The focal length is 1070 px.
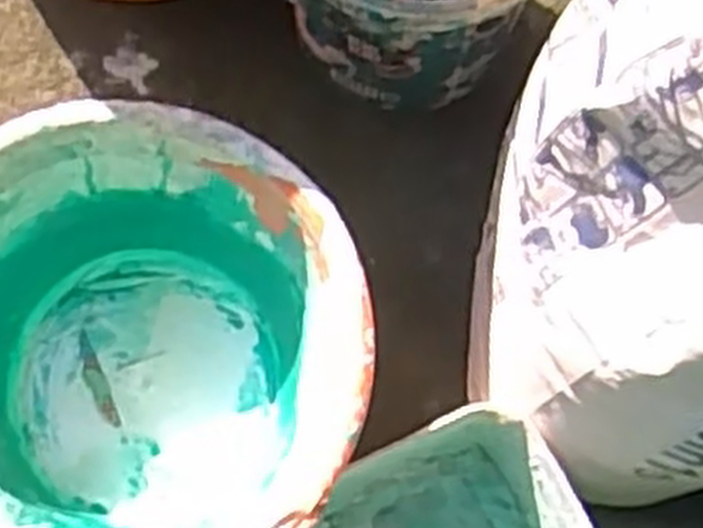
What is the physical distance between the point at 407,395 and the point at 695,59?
13.72 inches

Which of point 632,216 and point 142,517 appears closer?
point 632,216

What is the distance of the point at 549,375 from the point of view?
1.757 ft

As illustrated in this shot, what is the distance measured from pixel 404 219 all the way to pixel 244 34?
0.170m

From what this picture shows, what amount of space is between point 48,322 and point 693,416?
1.236 ft

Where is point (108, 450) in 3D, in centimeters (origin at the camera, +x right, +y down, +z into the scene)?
(-14.6, 11.1, 63.9)

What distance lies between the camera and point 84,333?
0.651 metres

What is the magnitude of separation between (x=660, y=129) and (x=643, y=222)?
0.052 m

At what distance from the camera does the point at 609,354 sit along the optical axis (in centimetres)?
48.3

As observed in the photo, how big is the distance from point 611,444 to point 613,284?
105 millimetres

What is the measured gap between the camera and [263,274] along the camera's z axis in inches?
25.65

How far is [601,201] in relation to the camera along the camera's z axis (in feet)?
1.526

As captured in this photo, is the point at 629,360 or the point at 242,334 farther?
the point at 242,334

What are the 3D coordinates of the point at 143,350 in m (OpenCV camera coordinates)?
(-0.127, 0.053, 0.651)

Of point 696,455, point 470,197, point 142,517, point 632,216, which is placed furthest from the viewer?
point 470,197

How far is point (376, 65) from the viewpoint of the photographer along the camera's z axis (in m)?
0.640

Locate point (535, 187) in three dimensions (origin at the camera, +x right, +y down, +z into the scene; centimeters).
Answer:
(8.4, -3.5, 49.5)

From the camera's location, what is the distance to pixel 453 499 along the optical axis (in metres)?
0.641

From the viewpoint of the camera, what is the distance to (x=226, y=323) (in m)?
0.660

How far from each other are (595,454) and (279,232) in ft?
0.646

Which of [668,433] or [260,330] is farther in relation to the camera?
[260,330]

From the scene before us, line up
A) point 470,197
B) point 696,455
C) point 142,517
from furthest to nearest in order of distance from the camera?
point 470,197 → point 142,517 → point 696,455

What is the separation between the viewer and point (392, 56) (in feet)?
2.033
